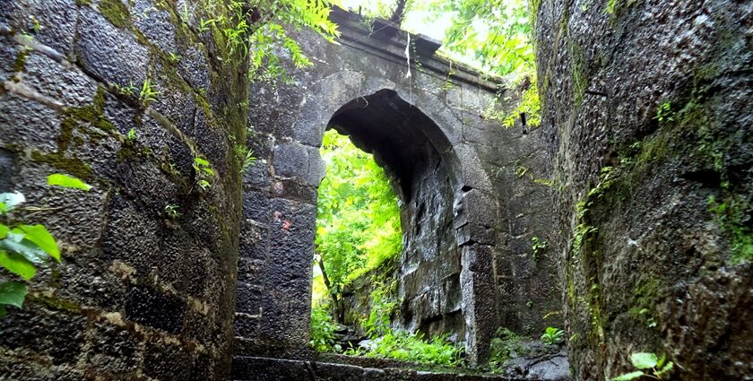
Question: depth from camera for the weathered stone block located at [110, 51]
Round it.
Answer: 3.9 m.

Question: Report the depth value at point [691, 162]. Round it.
Answer: 3.4 m.

Question: Distance of point [751, 83] from the lens? Round it.
Answer: 3.3 m.

Question: Estimate the distance from the camera to point [33, 133]. Round it.
Answer: 3.6 m.

Question: Need depth of point [648, 95] from the camera. Round it.
Answer: 3.6 m.

Question: How far is the weathered stone block located at [110, 51] to point [751, 83]? Round it.
Answer: 3.0 m.

Question: How long would a straight line from point [648, 95] to point [691, 162] be? Round it.
Answer: 0.4 m.

